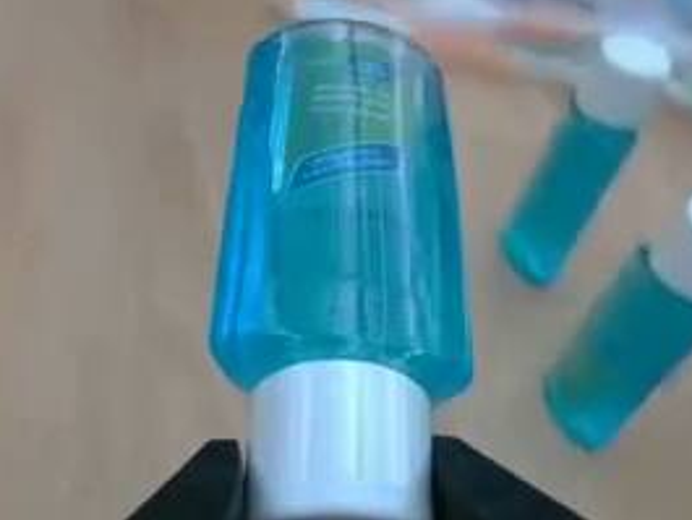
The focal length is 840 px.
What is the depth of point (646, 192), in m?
0.363
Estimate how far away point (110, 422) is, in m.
0.251
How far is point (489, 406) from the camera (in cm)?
27.8
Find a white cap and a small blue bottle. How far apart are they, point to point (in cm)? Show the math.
White cap: at (338, 450), depth ≈ 8.9 cm
Small blue bottle: at (651, 320), depth ≈ 23.6 cm
Offset in the image plane ≈ 10.5 cm
Depth offset = 23.6 - 8.9 = 14.7 cm
Total distance = sqrt(offset in the image plane^2 + depth offset^2) = sqrt(10.5^2 + 14.7^2) = 18.1 cm
